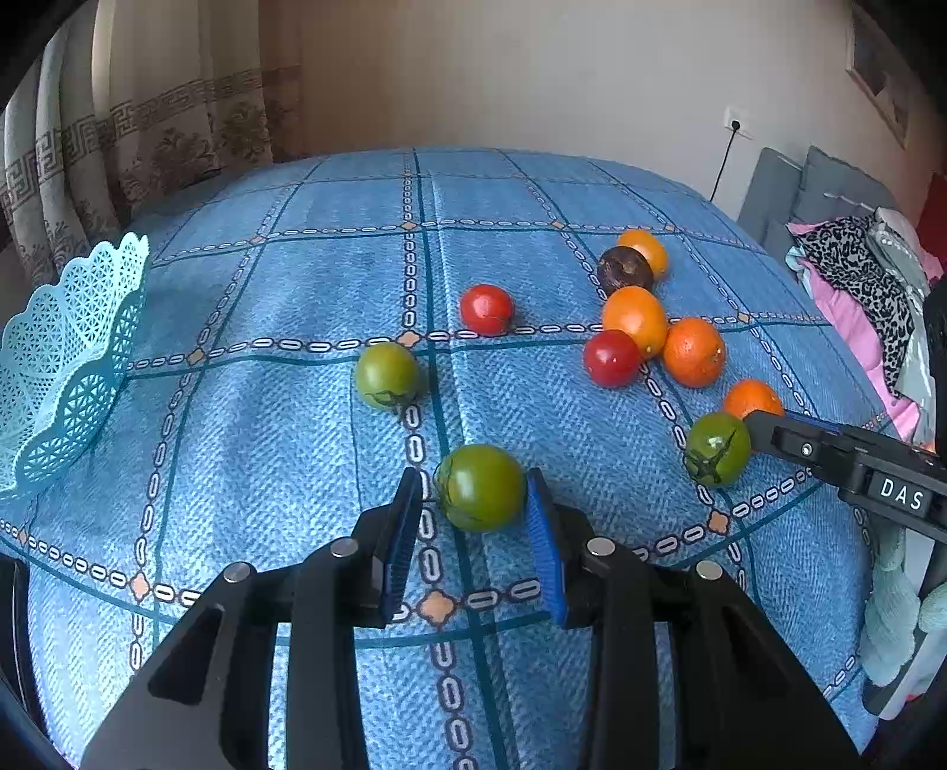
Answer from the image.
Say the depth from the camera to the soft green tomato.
10.9 cm
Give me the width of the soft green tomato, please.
2.9 cm
